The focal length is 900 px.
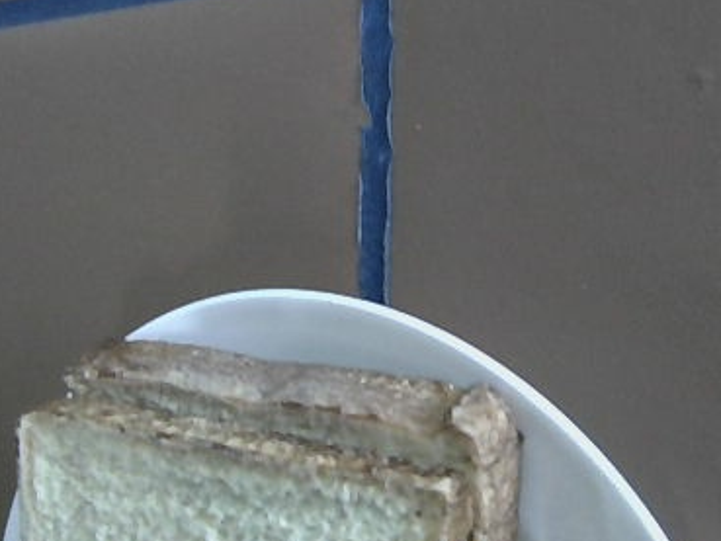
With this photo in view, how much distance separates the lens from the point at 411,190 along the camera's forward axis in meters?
0.232

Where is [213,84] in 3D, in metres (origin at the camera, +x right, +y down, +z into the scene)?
(-0.043, -0.054, 0.262)

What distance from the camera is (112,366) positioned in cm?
21.9

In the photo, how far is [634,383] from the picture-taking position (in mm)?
207

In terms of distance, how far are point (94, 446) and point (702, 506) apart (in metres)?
0.133

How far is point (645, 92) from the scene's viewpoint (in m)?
0.204

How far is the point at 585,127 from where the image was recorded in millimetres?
211

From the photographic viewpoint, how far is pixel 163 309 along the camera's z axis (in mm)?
272

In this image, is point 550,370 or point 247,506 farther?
point 550,370

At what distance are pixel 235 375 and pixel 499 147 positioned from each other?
3.30 inches

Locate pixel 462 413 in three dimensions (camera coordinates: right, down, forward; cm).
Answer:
(2.0, 2.8, 17.7)

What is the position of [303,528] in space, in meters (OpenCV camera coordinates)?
(-0.011, 0.050, 0.178)

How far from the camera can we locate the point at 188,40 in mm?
266

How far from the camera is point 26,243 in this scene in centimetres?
30.0

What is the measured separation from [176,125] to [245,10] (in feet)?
0.133

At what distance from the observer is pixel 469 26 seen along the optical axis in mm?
224

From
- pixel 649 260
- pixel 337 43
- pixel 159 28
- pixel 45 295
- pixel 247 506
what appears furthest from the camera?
pixel 45 295

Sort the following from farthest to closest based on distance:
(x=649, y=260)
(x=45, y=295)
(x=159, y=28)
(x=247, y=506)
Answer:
(x=45, y=295), (x=159, y=28), (x=649, y=260), (x=247, y=506)

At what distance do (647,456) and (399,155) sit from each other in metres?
0.093

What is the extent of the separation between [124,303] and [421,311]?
3.97 inches

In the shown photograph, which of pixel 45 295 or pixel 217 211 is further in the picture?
pixel 45 295

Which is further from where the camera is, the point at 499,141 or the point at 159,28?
the point at 159,28
